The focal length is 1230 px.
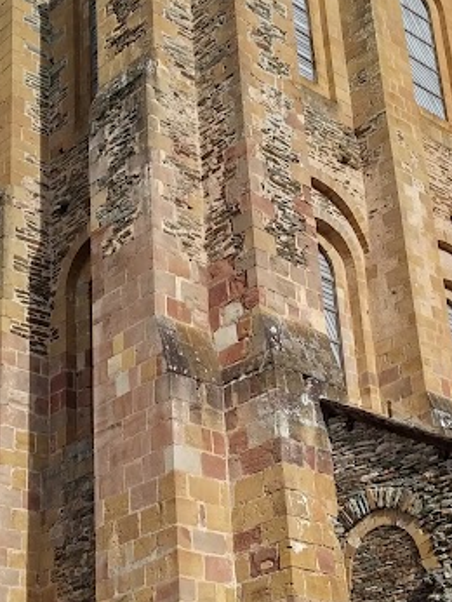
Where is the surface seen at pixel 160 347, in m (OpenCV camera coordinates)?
(-0.63, 0.45, 11.93)

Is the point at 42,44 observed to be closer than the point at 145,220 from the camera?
No

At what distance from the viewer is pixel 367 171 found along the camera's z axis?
52.7 feet

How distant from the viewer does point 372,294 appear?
15.3 meters

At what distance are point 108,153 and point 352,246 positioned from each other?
3551 millimetres

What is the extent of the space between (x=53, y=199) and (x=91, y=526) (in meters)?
4.65

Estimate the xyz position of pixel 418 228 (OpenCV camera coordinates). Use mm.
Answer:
(2433, -914, 15561)

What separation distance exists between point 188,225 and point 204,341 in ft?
4.39

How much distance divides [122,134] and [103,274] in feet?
5.31

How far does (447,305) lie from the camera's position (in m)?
16.8

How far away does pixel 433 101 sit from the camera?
18667 mm

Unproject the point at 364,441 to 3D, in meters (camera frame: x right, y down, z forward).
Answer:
(1.30, 1.32, 11.57)

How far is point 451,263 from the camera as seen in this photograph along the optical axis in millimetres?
16909

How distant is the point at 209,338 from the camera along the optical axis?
492 inches

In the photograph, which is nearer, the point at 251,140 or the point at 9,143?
the point at 251,140

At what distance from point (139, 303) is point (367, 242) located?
4264mm

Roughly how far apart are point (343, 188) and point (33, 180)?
3991mm

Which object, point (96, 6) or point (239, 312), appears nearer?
point (239, 312)

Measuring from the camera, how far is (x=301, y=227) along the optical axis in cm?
1320

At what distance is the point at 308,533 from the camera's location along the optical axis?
11154 mm

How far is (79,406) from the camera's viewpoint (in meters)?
14.3
